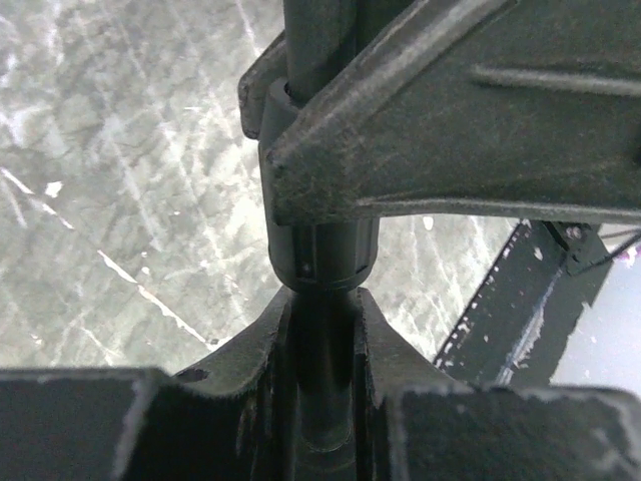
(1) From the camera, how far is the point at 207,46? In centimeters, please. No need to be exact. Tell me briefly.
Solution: The point at 207,46 sits 27 cm from the camera.
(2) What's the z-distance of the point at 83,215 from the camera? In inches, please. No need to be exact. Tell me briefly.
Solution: In this image, the depth of the point at 83,215 is roughly 9 in.
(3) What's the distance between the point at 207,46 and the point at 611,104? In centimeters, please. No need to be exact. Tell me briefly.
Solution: The 3D distance between the point at 207,46 and the point at 611,104 comes to 25 cm.
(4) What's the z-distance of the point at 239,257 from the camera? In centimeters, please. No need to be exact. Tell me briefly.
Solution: The distance between the lens and the point at 239,257 is 27 cm.
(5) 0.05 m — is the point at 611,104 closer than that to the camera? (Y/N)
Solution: N.
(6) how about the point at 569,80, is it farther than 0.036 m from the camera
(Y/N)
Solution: Y.
